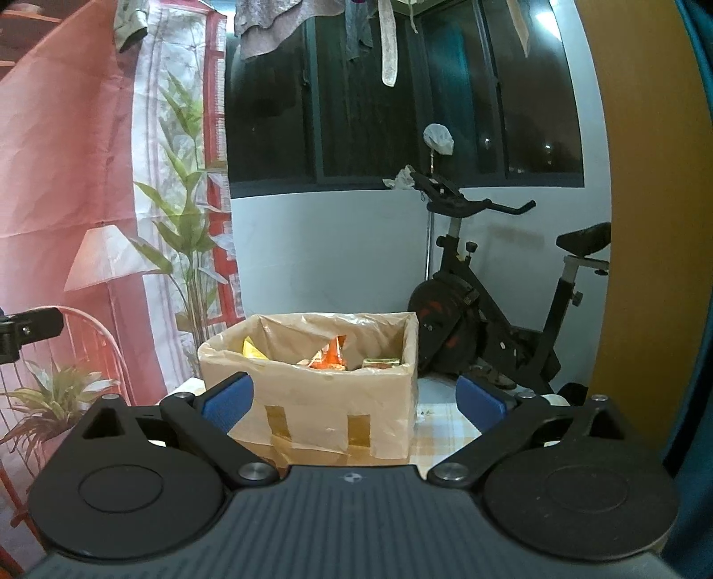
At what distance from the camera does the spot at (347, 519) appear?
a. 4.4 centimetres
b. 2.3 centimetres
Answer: a.
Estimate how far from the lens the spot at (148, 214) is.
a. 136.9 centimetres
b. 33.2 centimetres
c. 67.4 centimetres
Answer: c.
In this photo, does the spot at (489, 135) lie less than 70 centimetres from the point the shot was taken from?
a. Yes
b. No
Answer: b.
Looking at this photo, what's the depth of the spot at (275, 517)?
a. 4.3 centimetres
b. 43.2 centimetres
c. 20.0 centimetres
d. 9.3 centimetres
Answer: a.
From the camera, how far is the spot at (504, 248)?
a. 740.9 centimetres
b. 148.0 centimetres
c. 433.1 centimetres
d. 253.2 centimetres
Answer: b.
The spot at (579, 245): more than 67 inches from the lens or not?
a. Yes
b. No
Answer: b.
